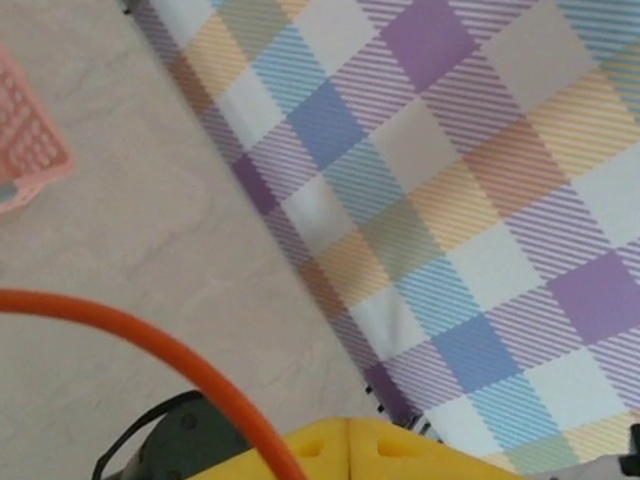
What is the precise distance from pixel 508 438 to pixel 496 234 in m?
0.277

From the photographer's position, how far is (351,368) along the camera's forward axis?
771mm

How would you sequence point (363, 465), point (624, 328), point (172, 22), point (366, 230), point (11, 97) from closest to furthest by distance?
point (363, 465) → point (11, 97) → point (624, 328) → point (366, 230) → point (172, 22)

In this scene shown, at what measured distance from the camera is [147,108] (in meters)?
0.739

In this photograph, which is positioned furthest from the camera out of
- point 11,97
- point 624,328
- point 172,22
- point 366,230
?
point 172,22

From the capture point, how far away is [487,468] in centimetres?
7.3

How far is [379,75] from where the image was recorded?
710 millimetres

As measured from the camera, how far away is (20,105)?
536 millimetres

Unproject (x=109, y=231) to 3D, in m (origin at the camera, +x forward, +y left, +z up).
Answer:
(0.620, 0.215, 0.009)

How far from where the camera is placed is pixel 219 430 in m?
0.293

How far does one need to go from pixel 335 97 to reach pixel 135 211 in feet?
0.926

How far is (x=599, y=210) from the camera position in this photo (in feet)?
2.049

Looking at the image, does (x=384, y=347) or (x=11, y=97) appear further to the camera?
(x=384, y=347)

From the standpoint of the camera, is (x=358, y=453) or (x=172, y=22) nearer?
(x=358, y=453)

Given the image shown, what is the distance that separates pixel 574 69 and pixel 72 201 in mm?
528

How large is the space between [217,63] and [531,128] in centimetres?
43.9

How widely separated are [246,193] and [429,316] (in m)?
0.313

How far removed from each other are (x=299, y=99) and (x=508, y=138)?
27.8 cm

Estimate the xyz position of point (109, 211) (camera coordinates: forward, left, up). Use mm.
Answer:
(631, 219, 30)

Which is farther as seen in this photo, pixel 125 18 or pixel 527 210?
pixel 125 18

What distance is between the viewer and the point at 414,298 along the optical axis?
0.778 m

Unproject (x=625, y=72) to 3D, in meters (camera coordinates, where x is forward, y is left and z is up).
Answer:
(0.570, -0.303, 0.166)

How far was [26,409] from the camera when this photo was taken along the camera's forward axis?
1.610 ft
